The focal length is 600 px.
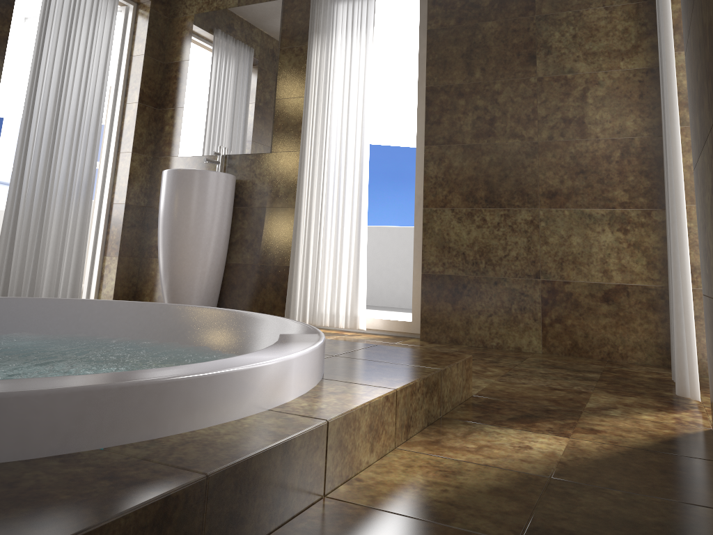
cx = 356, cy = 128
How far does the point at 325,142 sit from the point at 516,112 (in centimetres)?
116

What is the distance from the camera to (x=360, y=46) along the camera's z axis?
376cm

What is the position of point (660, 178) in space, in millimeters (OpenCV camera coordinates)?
(1471, 240, 2912)

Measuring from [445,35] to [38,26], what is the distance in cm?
240

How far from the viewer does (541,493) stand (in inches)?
43.9

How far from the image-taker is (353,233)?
138 inches

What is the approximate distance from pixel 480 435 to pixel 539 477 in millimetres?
294

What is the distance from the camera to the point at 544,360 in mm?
2754

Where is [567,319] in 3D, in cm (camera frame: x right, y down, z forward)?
(104, 93, 296)

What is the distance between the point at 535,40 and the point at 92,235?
10.3 ft

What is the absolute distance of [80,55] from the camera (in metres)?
3.81

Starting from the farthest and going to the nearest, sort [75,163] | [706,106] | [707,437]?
[75,163], [707,437], [706,106]

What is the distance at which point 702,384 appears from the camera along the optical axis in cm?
234

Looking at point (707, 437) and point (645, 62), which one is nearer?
point (707, 437)

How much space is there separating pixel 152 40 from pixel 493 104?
2549 mm

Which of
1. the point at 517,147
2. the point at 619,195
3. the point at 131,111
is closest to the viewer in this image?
the point at 619,195

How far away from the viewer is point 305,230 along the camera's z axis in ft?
12.0

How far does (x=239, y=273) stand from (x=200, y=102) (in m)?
1.24

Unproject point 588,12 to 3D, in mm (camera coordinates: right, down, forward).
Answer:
(1247, -627, 3232)

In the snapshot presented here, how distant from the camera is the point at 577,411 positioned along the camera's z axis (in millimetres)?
1782

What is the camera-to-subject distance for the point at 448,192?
11.0 feet

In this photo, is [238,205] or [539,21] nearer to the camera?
[539,21]

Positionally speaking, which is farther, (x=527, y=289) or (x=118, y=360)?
(x=527, y=289)
